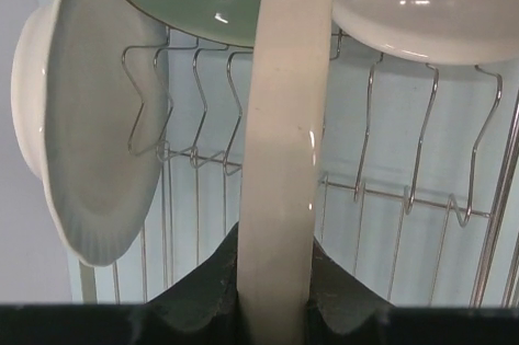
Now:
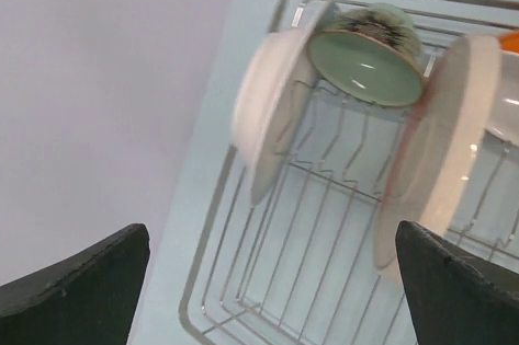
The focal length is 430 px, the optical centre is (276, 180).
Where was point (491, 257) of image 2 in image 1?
[448, 220]
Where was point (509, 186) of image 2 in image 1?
[453, 122]
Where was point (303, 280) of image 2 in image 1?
hidden
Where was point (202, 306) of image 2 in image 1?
hidden
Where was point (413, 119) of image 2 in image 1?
hidden
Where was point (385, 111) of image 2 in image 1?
hidden
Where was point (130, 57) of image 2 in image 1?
out of view
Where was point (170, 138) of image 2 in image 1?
hidden
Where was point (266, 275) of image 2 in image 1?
hidden
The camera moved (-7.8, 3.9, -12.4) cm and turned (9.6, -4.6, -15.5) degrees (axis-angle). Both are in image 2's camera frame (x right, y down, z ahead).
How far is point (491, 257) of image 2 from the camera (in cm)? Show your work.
Same point in image 1: (448, 220)
Lens distortion: small
Without the rotation = (448, 220) rotated by (-9.6, 4.6, 15.5) degrees = (468, 350)
Disparity in y = 350 - 257 = 93 px
Pixels from centre = 350 - 180 = 170 px
Depth = (focal length * move down - pixels from centre * move ahead) / disparity = (430 * 3.9 - 170 * (-12.4)) / 93 = (1677 - (-2108)) / 93 = 3785 / 93 = 40.7 cm
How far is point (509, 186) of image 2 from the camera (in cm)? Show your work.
Same point in image 1: (453, 122)
Lens distortion: small
Without the rotation = (453, 122) rotated by (-9.6, 4.6, 15.5) degrees = (494, 249)
Disparity in y = 249 - 186 = 63 px
Pixels from centre = 249 - 180 = 69 px
Depth = (focal length * move down - pixels from centre * move ahead) / disparity = (430 * 3.9 - 69 * (-12.4)) / 63 = (1677 - (-855.6)) / 63 = 2532.6 / 63 = 40.2 cm
